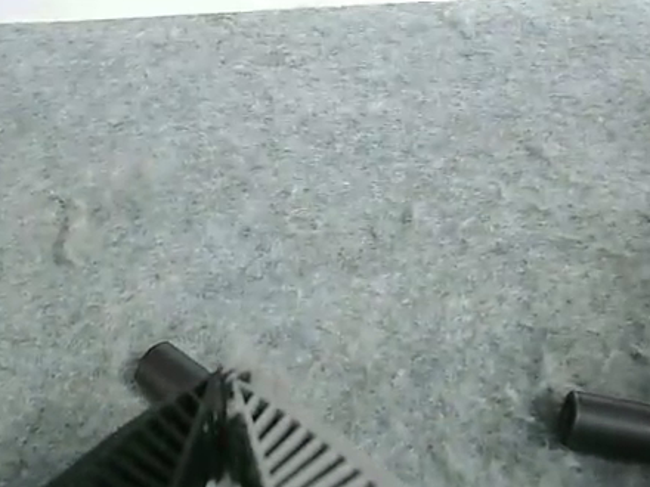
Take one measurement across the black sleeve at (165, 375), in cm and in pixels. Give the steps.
True size ≈ 1.9 cm
Edges: (145, 397), (186, 355)
Size in the image = √((186 − 145)² + (397 − 355)²) = 59 px
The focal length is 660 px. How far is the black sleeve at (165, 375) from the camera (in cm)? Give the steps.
Distance = focal length × true size ÷ size in the image = 660 × 1.9 ÷ 59 = 21.3 cm
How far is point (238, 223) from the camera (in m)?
0.28
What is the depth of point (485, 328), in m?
0.24
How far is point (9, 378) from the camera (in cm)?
23.2
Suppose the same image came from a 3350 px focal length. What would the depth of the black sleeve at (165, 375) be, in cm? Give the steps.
Distance = focal length × true size ÷ size in the image = 3350 × 1.9 ÷ 59 = 107.9 cm
